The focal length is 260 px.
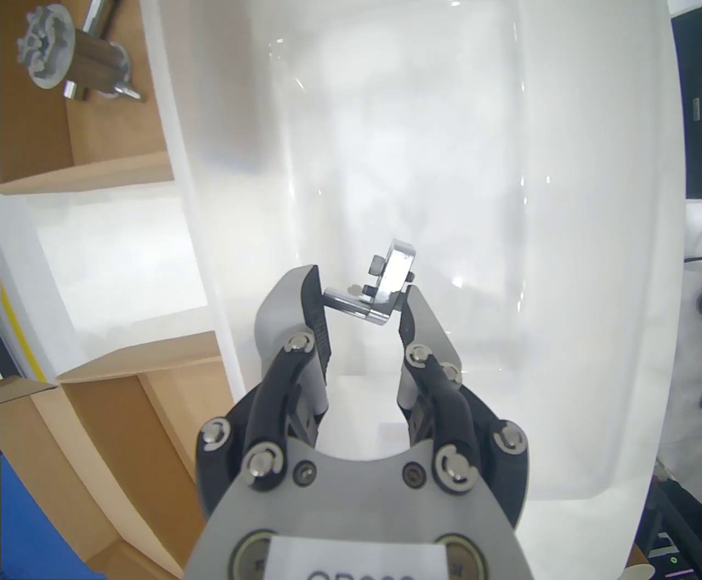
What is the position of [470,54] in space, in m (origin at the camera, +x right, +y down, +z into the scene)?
(0.078, -0.154, 0.160)

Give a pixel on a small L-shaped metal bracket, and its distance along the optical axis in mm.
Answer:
[386, 282], 119 mm

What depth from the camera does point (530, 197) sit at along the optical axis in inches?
6.94

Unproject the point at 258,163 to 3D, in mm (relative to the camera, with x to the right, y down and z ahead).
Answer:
(-67, -94, 189)

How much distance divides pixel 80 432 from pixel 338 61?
413mm

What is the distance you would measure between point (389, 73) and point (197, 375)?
315mm

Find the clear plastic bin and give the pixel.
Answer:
(576, 275)

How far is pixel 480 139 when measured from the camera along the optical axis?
17.2 centimetres

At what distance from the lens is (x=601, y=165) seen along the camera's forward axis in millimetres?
164

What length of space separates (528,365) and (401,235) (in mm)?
148

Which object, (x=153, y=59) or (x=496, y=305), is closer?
(x=153, y=59)

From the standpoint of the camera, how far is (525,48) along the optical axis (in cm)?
15.3

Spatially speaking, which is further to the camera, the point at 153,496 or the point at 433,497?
the point at 153,496

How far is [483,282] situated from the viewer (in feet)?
0.641

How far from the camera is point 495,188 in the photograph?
178 millimetres

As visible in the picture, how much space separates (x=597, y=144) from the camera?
0.527 ft

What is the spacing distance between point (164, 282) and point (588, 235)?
355 mm

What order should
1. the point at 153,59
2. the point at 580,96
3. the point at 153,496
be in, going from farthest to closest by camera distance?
1. the point at 153,496
2. the point at 580,96
3. the point at 153,59

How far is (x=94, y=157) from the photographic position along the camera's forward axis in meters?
0.222
